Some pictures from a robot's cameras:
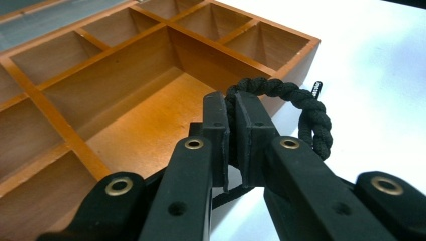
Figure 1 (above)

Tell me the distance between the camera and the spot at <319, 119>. That's 10 cm.
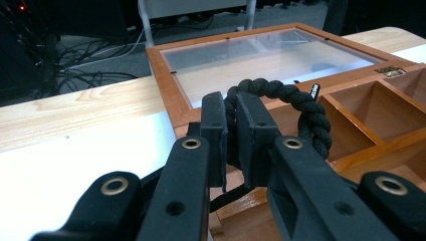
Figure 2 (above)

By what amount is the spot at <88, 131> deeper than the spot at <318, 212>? I'd say 18 cm.
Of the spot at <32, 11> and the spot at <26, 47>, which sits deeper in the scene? Farther: the spot at <32, 11>
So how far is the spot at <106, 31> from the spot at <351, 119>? Approximately 165 cm.
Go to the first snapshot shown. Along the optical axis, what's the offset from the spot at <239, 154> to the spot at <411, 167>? Around 7 cm deeper.
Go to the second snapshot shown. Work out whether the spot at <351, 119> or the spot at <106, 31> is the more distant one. Looks like the spot at <106, 31>.
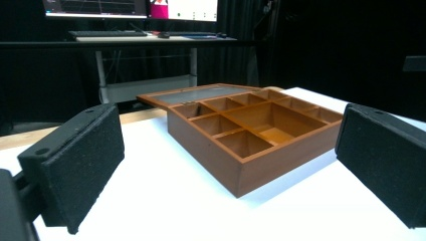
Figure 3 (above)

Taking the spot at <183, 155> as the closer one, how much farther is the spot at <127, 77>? The spot at <127, 77> sits 170 cm further back.
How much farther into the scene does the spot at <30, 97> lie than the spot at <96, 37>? Depth difference is 28 cm.
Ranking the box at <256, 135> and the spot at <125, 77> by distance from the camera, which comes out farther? The spot at <125, 77> lies farther out.
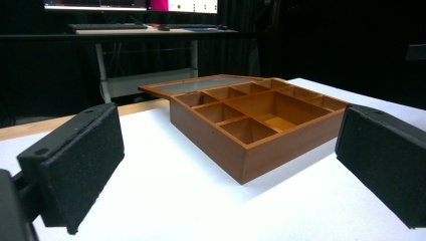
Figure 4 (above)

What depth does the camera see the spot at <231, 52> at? Maybe 266 cm.
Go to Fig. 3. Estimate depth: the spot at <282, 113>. Somewhere near 42 cm.
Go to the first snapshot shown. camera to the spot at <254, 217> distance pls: I'd say 15 cm.
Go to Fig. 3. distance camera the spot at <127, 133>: Depth: 40 cm.
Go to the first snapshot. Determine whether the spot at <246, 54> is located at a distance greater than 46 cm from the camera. no
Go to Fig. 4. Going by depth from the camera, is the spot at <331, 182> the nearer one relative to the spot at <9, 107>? yes
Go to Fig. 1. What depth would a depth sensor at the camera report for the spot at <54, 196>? Close to 13 cm.
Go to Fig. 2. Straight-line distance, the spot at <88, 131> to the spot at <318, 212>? Approximately 24 cm.
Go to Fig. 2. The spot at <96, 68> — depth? The spot at <96, 68> sits about 147 cm away.
